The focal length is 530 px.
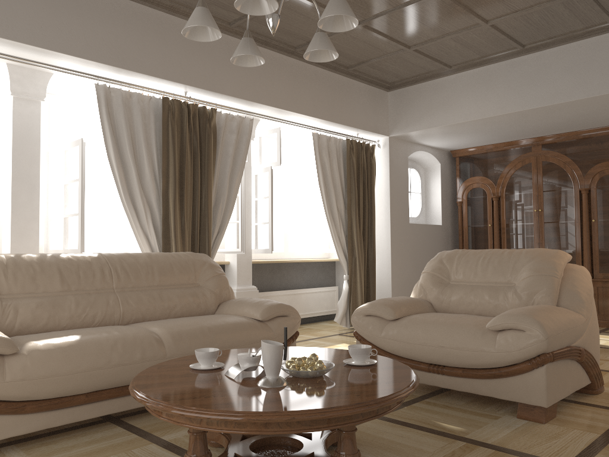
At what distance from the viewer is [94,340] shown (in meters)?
2.63

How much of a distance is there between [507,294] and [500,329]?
1.81 feet

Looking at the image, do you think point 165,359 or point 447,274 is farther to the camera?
point 447,274

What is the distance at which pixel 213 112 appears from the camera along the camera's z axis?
4.74 metres

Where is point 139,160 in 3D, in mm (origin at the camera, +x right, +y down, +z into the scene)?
(-1354, -554, 4325)

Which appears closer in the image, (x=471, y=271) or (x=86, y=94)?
(x=471, y=271)

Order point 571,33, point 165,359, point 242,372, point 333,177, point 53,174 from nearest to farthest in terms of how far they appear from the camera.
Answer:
1. point 242,372
2. point 165,359
3. point 53,174
4. point 571,33
5. point 333,177

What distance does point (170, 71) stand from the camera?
433 centimetres

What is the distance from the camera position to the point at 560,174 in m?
6.44

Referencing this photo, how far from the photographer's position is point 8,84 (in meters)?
3.96

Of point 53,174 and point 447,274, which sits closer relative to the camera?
point 447,274

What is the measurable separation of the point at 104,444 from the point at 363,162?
14.9 feet

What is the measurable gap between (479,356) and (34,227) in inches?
130

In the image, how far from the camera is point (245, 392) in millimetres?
1867

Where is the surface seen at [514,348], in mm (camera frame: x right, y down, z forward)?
(1102, 631, 2765)

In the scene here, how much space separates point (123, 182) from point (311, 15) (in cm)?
211

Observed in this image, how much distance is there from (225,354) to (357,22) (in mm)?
1628

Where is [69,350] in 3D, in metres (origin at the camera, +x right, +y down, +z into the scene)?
(-1.12, 0.58, 2.51)

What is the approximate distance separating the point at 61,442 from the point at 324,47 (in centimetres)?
222

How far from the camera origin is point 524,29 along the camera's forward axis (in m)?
4.82

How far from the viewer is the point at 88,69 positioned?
159 inches

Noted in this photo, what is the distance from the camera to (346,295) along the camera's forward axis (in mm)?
6035

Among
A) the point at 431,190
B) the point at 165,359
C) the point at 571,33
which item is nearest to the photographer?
the point at 165,359
